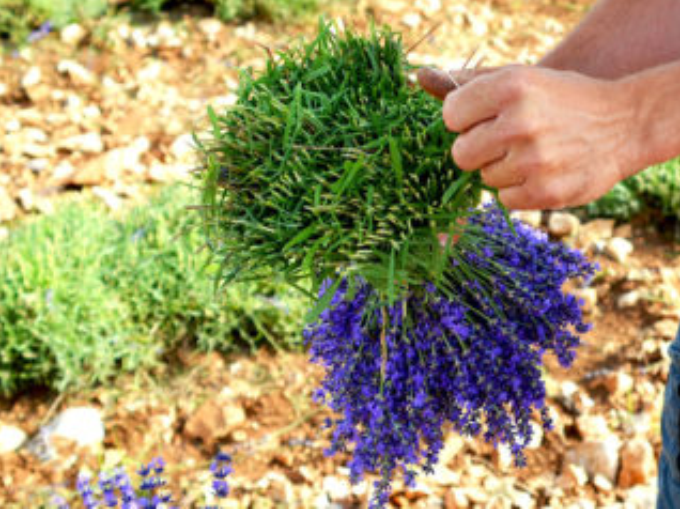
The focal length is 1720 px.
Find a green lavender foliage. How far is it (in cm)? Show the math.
Location: (334, 170)
Endpoints: (202, 135), (469, 212)
Apparent span = √((469 − 202)² + (212 − 135)²) = 278 px
Physical span ≈ 19.0 cm
Distance = focal length × physical span ÷ apparent span = 1720 × 19.0 ÷ 278 = 117.6 cm
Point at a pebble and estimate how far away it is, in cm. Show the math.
Location: (69, 430)
Endpoints: (26, 445), (101, 420)
Apparent span = √((101 − 26)² + (445 − 420)²) = 79 px
Physical span ≈ 8.9 cm
Distance = focal length × physical span ÷ apparent span = 1720 × 8.9 ÷ 79 = 193.8 cm
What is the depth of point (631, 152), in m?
1.068
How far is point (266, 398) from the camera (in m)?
2.007
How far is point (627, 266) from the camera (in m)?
2.241
